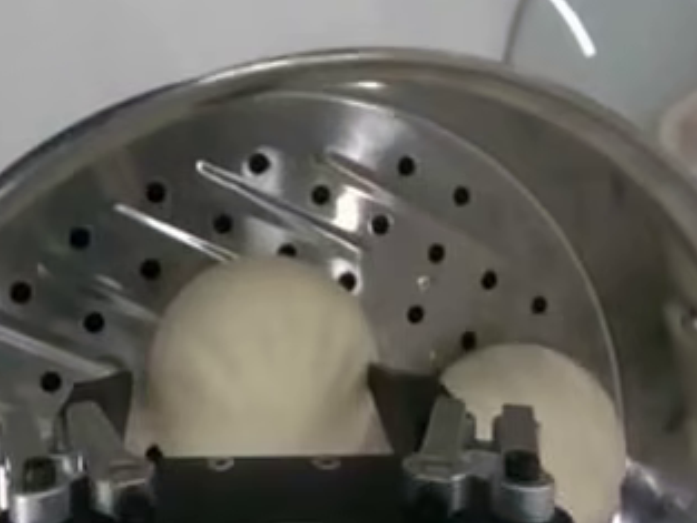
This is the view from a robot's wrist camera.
Depth to the surface at (101, 47), please.
About 353 mm.

Estimate the real-world distance between the surface at (691, 517) and the surface at (433, 170).
About 159 mm.

depth of the surface at (433, 170)
About 274 mm.

Quick one: the surface at (575, 105) or the surface at (691, 517), which is farther out from the camera?
The surface at (691, 517).

Straight-line distance, the surface at (575, 105) to the surface at (557, 237)?
About 102 mm.

What depth does the camera see the surface at (421, 130) at?
About 270 mm.

